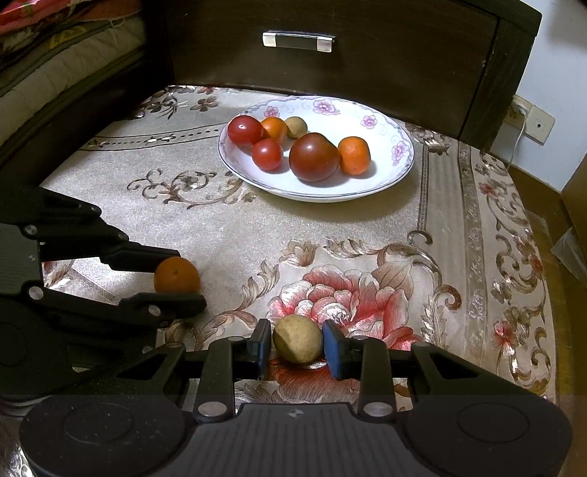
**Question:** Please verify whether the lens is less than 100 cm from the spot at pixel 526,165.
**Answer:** Yes

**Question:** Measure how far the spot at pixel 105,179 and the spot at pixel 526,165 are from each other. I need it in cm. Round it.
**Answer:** Approximately 93 cm

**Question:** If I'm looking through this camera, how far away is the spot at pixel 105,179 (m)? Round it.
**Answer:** Approximately 0.26 m

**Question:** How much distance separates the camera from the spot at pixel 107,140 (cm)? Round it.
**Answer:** Approximately 31 cm

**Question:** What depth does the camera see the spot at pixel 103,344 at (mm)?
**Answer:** Approximately 90 mm

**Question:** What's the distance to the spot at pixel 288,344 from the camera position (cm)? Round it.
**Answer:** Approximately 13 cm

